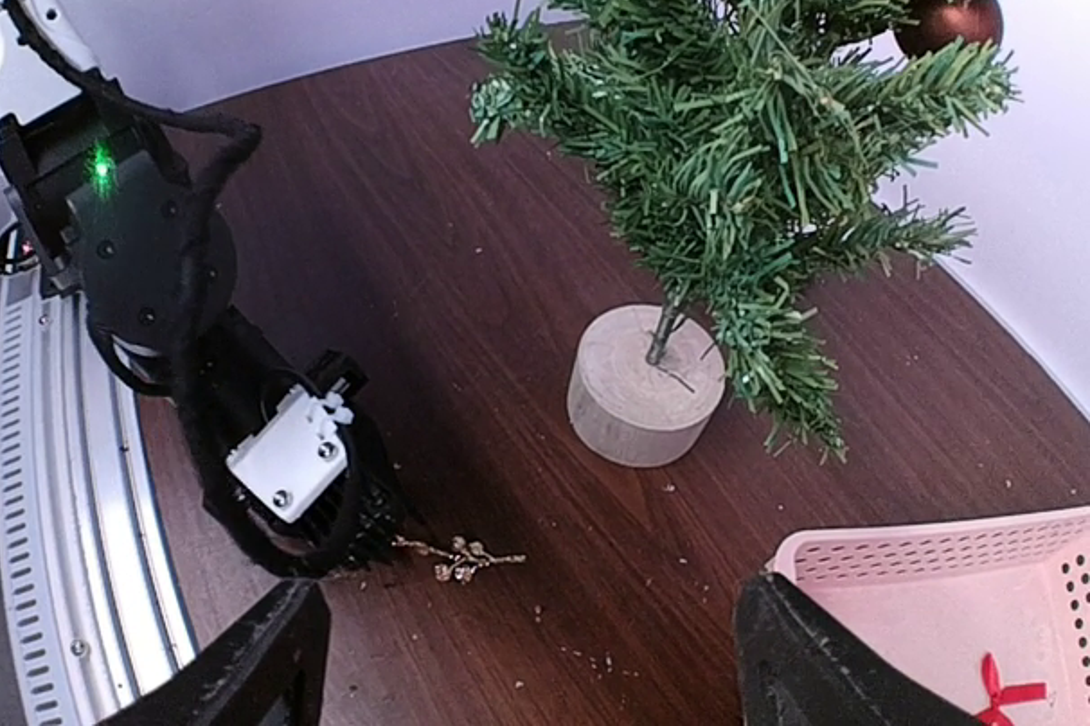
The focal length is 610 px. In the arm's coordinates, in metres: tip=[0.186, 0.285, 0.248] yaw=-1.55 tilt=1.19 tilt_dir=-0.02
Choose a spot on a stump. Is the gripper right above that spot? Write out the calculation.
Stump: at (641, 412)
Where the gripper would land: (500, 717)
Gap right in the image ≈ 0.077 m
Gap up in the image ≈ 0.160 m
Image right, in the arm's axes = (cos(yaw), sin(yaw)) = (cos(-1.55), sin(-1.55)) = (0.021, -1.000)
Image up, in the arm's axes = (-sin(yaw), cos(yaw)) = (1.000, 0.021)
Move = gap right * image right + gap up * image up = 0.077 * (0.021, -1.000) + 0.160 * (1.000, 0.021) = (0.162, -0.074) m
Target = tip + move = (0.186, 0.285) + (0.162, -0.074) = (0.348, 0.211) m
Distance to move = sqrt(0.162^2 + (-0.074)^2) = 0.178 m
Lined up (within 0.02 m)? 0.178 >= 0.02, so no
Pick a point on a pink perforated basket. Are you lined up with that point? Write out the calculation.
Pink perforated basket: at (936, 595)
Where the gripper would land: (500, 717)
Gap right in the image ≈ 0.283 m
Gap up in the image ≈ 0.039 m
Image right, in the arm's axes = (cos(yaw), sin(yaw)) = (cos(-1.55), sin(-1.55)) = (0.021, -1.000)
Image up, in the arm's axes = (-sin(yaw), cos(yaw)) = (1.000, 0.021)
Move = gap right * image right + gap up * image up = 0.283 * (0.021, -1.000) + 0.039 * (1.000, 0.021) = (0.045, -0.282) m
Target = tip + move = (0.186, 0.285) + (0.045, -0.282) = (0.231, 0.003) m
Distance to move = sqrt(0.045^2 + (-0.282)^2) = 0.286 m
Lined up (within 0.02 m)? 0.286 >= 0.02, so no
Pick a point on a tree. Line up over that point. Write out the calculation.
Tree: at (723, 214)
Where the gripper would land: (500, 717)
Gap right in the image ≈ 0.054 m
Gap up in the image ≈ 0.103 m
Image right, in the arm's axes = (cos(yaw), sin(yaw)) = (cos(-1.55), sin(-1.55)) = (0.021, -1.000)
Image up, in the arm's axes = (-sin(yaw), cos(yaw)) = (1.000, 0.021)
Move = gap right * image right + gap up * image up = 0.054 * (0.021, -1.000) + 0.103 * (1.000, 0.021) = (0.104, -0.052) m
Target = tip + move = (0.186, 0.285) + (0.104, -0.052) = (0.290, 0.233) m
Distance to move = sqrt(0.104^2 + (-0.052)^2) = 0.116 m
Already lined up (within 0.02 m)? 0.116 >= 0.02, so no
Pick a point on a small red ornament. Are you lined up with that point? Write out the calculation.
Small red ornament: at (952, 11)
Where the gripper would land: (500, 717)
Gap right in the image ≈ 0.140 m
Gap up in the image ≈ 0.149 m
Image right, in the arm's axes = (cos(yaw), sin(yaw)) = (cos(-1.55), sin(-1.55)) = (0.021, -1.000)
Image up, in the arm's axes = (-sin(yaw), cos(yaw)) = (1.000, 0.021)
Move = gap right * image right + gap up * image up = 0.140 * (0.021, -1.000) + 0.149 * (1.000, 0.021) = (0.152, -0.137) m
Target = tip + move = (0.186, 0.285) + (0.152, -0.137) = (0.338, 0.148) m
Distance to move = sqrt(0.152^2 + (-0.137)^2) = 0.205 m
Lined up (within 0.02 m)? 0.205 >= 0.02, so no
